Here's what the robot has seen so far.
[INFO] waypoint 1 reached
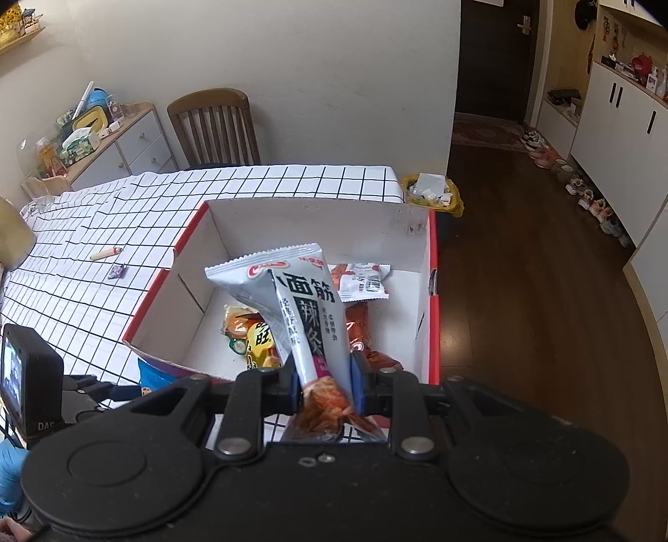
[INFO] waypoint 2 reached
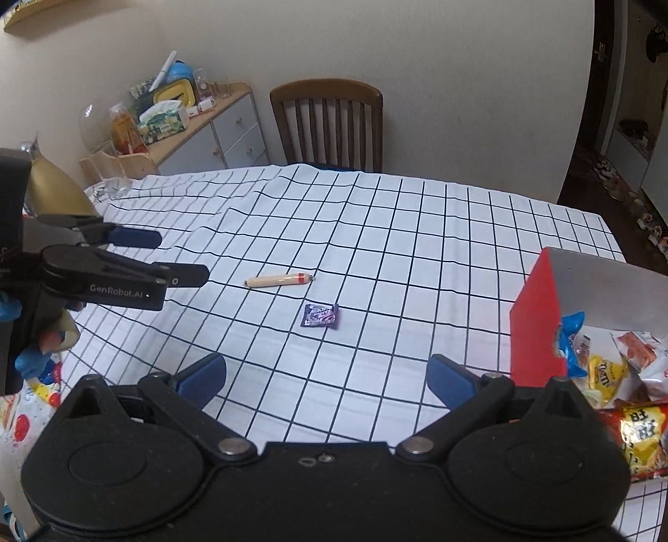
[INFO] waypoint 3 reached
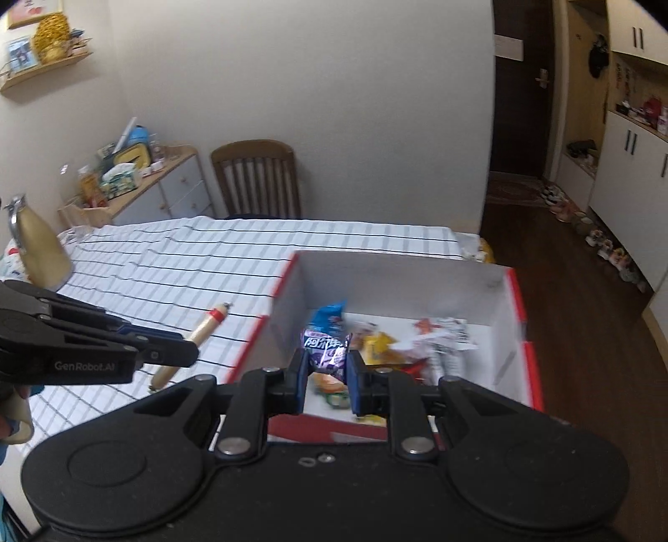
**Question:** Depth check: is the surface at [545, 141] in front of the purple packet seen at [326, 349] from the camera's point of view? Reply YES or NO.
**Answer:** NO

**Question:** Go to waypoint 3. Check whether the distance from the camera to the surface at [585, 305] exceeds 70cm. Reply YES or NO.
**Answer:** YES

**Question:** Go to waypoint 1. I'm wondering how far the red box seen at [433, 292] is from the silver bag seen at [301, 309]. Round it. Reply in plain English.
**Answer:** The distance is about 17cm.

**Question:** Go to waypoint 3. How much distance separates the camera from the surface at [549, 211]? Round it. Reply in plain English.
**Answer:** The depth is 205cm.

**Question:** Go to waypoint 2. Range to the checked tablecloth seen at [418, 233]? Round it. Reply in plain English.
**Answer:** Around 42cm.

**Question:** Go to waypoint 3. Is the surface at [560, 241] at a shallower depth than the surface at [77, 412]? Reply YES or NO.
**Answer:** NO

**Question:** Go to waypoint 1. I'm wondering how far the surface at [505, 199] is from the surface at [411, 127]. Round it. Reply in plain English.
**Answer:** It's about 91cm.

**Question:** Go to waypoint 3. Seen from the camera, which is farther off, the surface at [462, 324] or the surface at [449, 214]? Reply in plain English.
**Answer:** The surface at [449, 214] is the farther one.

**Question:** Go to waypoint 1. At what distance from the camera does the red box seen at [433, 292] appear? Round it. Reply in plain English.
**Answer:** Maybe 26cm.

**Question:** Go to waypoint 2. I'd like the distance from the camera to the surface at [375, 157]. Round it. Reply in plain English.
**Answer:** Somewhere near 105cm.

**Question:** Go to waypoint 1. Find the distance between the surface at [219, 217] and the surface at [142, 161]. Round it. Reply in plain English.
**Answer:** Estimated: 108cm.

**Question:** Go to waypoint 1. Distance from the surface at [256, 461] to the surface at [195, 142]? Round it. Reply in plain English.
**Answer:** I'd say 152cm.

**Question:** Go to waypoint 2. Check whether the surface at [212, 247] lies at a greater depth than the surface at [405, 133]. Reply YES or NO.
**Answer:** NO

